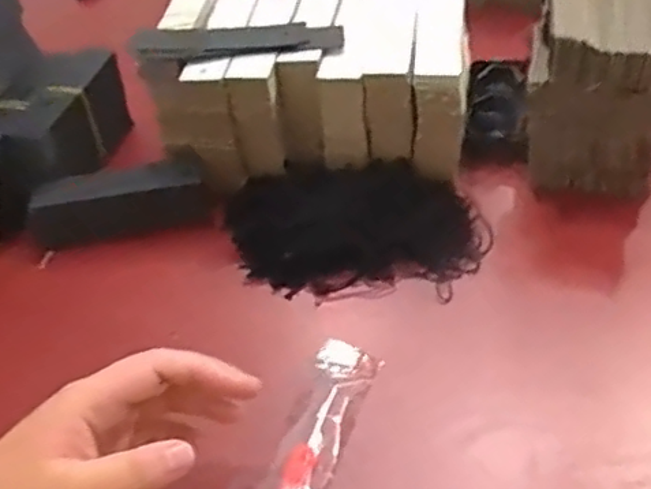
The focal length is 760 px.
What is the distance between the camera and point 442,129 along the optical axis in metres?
0.548

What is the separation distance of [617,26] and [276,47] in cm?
24.0

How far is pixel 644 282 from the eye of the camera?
527 mm

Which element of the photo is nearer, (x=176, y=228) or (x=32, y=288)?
(x=32, y=288)

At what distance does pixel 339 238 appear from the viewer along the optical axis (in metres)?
0.562

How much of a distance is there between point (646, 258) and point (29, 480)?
1.378 ft

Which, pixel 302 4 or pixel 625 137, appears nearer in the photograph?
pixel 625 137

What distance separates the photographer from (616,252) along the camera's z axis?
54.0 cm

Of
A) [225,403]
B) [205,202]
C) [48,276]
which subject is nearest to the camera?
[225,403]

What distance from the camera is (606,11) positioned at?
0.494 metres

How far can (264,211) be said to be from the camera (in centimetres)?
60.0

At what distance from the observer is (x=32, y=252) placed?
0.585m

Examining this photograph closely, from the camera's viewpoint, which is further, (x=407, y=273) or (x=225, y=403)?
(x=407, y=273)

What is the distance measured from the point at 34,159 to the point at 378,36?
27.6cm

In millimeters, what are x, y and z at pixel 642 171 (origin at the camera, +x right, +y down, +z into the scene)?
(229, -53, 536)

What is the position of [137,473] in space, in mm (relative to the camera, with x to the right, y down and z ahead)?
(-82, 100, 337)

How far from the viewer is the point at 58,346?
0.547 m

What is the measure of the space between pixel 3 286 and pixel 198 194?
0.162 meters

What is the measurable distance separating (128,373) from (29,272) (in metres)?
0.254

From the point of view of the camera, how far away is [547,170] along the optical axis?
553 millimetres

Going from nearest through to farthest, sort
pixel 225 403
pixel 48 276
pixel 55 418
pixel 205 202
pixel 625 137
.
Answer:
pixel 55 418 → pixel 225 403 → pixel 625 137 → pixel 48 276 → pixel 205 202

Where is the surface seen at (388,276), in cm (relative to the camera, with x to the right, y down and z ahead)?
(4.4, 2.3, 53.2)

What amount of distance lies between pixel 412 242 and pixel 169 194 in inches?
8.07
